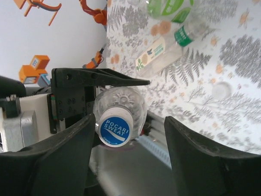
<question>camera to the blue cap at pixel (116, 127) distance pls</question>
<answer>The depth is 5.4 in.</answer>
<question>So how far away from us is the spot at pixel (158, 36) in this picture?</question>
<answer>Approximately 18.8 in.</answer>
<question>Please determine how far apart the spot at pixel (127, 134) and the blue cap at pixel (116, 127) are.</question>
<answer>Looks like 0.4 in.</answer>
